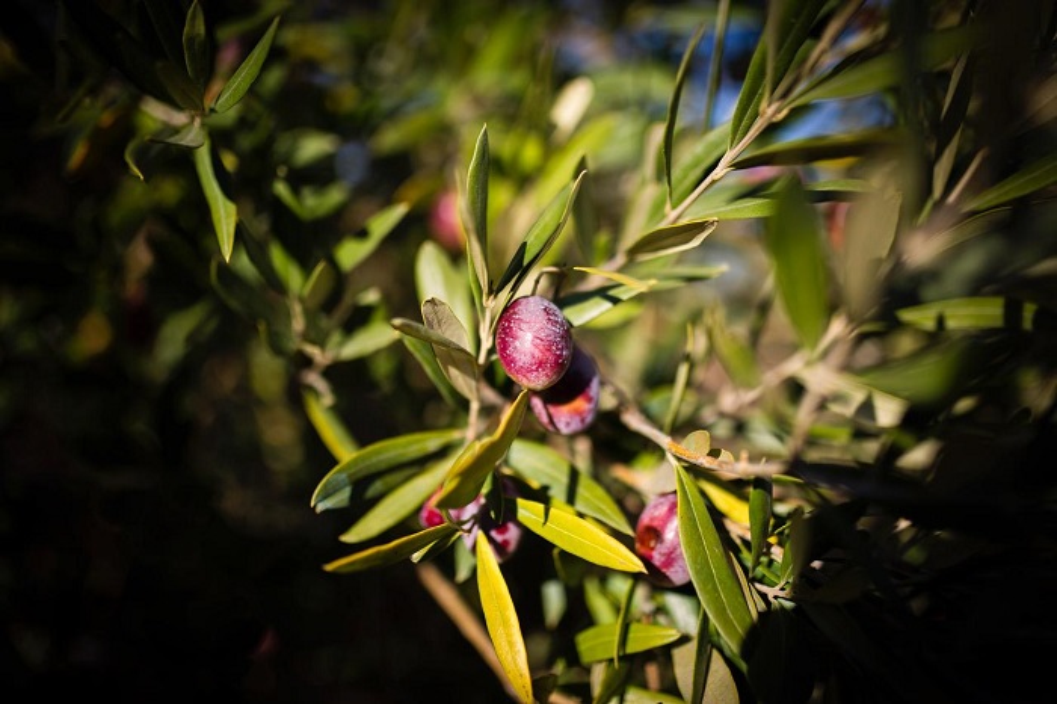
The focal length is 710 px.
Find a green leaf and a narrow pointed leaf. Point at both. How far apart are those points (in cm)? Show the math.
Green leaf: pixel (887, 67), depth ≈ 14.5 cm
Narrow pointed leaf: pixel (711, 565), depth ≈ 15.8 cm
Gap in the image plane ≈ 11.0 cm
Depth gap = 15.8 − 14.5 = 1.3 cm
Total distance = √(gap in the image plane² + depth gap²) = √(11.0² + 1.3²) = 11.1 cm
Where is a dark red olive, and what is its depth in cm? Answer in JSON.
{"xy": [533, 342], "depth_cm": 15.3}
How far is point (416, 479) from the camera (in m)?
0.19
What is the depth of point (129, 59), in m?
0.18
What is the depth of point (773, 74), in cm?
15.5
